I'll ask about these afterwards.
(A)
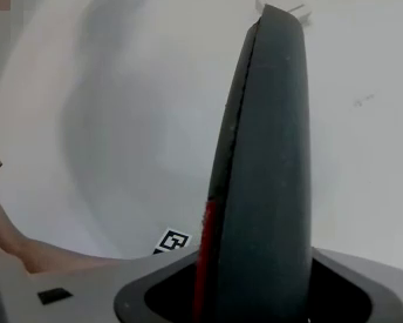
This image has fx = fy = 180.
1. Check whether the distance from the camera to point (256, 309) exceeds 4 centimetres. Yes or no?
Yes.
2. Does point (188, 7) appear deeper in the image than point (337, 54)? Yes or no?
Yes.
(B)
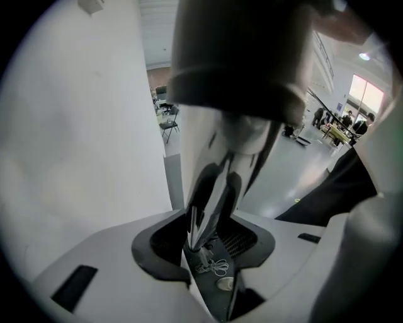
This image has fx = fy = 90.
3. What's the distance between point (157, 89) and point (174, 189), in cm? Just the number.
348.7
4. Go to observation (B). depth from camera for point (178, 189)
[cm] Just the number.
104.3
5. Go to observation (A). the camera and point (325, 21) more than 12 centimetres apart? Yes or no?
Yes.
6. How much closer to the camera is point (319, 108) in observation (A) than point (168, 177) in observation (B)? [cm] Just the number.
85.1
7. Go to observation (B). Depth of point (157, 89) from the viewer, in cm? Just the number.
266.9
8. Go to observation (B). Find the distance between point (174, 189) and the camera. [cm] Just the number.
104.4
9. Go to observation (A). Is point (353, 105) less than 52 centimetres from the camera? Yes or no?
Yes.
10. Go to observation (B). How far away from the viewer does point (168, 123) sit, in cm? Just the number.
208.1
